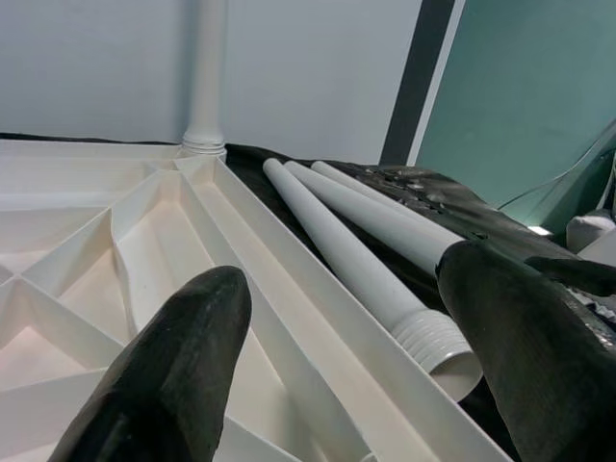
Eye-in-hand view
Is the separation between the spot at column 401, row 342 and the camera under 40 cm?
yes
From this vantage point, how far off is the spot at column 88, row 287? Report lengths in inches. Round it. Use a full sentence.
In camera coordinates, the spot at column 88, row 287 has a depth of 9 in.
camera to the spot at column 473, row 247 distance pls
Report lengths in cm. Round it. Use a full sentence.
The spot at column 473, row 247 sits 10 cm from the camera.
